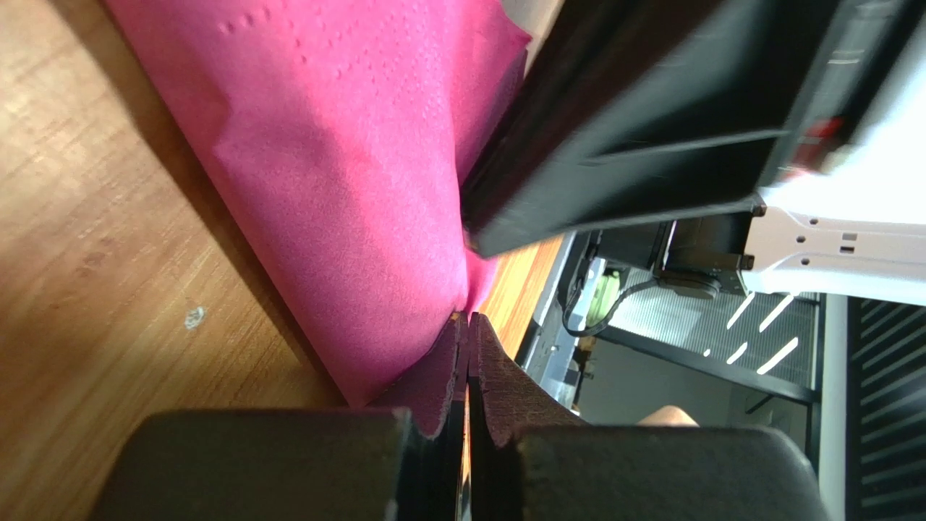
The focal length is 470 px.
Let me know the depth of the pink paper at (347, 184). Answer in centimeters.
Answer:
around 6.8 centimeters
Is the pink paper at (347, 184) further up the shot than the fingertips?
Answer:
yes
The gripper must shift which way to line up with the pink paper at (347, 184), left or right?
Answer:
left
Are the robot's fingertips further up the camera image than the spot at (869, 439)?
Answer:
yes
